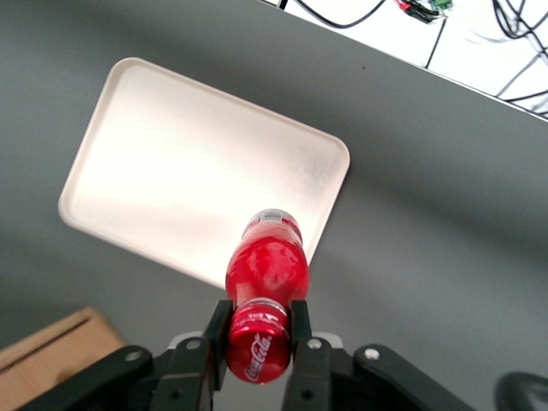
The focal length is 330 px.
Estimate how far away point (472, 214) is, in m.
0.49
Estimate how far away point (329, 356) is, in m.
0.10
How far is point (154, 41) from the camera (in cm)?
48.3
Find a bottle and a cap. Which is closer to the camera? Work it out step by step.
Bottle: pixel (267, 271), depth ≈ 15.4 cm
Cap: pixel (259, 342), depth ≈ 11.4 cm
Depths: 11.4 < 15.4
Answer: cap
